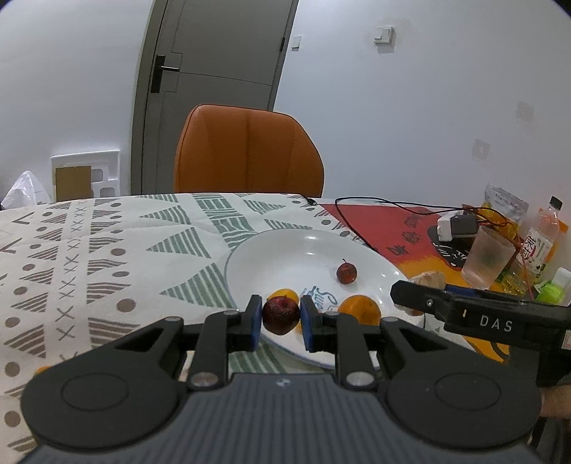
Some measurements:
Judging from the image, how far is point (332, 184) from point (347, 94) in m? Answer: 0.439 meters
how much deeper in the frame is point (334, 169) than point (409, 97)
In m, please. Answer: 0.412 meters
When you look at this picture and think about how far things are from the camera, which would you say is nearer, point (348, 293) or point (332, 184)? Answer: Point (348, 293)
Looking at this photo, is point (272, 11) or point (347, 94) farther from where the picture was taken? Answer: Point (272, 11)
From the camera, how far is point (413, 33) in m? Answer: 0.690 meters
